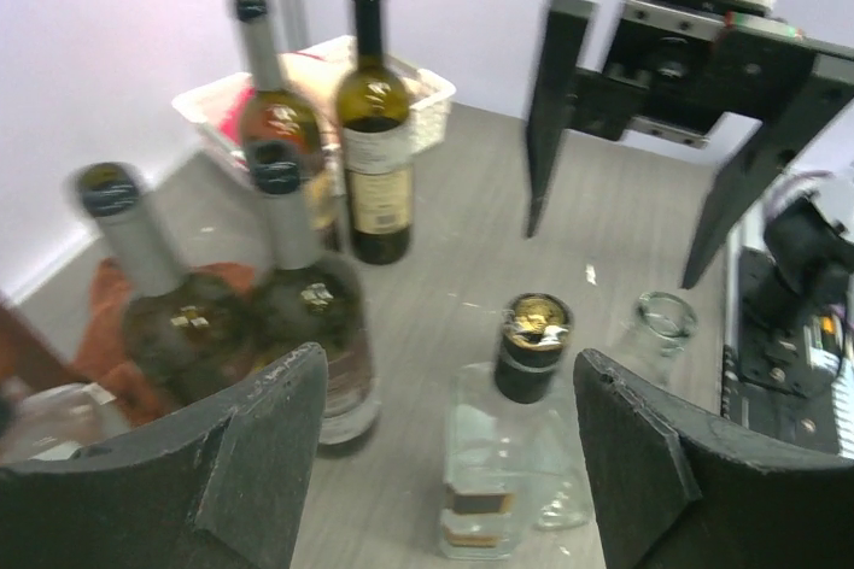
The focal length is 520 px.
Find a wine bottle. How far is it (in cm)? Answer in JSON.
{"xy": [373, 99], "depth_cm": 45.2}
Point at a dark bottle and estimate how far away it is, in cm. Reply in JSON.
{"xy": [305, 295], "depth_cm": 30.7}
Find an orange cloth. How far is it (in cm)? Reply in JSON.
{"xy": [104, 364], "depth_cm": 45.9}
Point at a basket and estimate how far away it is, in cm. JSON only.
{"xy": [206, 101], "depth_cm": 66.5}
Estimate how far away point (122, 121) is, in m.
0.622
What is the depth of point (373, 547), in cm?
41.0
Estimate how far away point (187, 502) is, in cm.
7.4
